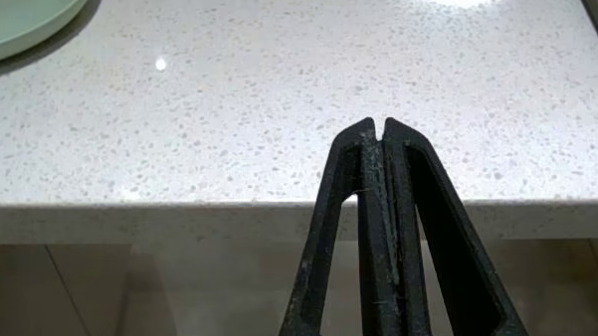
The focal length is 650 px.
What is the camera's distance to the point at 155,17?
1.603 feet

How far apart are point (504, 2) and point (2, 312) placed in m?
0.59

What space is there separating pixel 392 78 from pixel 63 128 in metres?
0.21

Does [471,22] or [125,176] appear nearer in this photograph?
[125,176]

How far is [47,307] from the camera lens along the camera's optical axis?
834 millimetres

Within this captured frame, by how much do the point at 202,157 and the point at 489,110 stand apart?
7.27 inches

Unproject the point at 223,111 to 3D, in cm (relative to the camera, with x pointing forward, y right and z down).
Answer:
(41.6, -4.8, -3.6)

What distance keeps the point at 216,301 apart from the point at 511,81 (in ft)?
3.21

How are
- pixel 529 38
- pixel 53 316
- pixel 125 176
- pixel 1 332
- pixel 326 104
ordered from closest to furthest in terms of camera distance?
pixel 125 176 < pixel 326 104 < pixel 529 38 < pixel 1 332 < pixel 53 316

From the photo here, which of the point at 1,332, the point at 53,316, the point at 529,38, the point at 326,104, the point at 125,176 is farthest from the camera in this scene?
the point at 53,316

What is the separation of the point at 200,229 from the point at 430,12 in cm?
25.1

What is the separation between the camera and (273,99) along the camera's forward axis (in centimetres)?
42.4

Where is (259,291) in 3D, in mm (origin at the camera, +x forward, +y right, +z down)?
(1324, -79, 253)

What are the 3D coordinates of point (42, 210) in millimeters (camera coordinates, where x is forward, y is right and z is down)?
(366, -142, 24)

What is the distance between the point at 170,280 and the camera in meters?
1.34

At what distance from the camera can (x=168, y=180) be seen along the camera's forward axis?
37.5cm

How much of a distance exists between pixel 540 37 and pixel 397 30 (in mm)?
106

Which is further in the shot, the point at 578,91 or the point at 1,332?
the point at 1,332

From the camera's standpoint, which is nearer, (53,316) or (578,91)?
(578,91)

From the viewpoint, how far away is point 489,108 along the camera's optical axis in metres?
0.42

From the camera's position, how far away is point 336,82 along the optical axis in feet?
1.43

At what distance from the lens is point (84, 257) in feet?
3.24

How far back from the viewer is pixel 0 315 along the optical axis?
69.6 centimetres
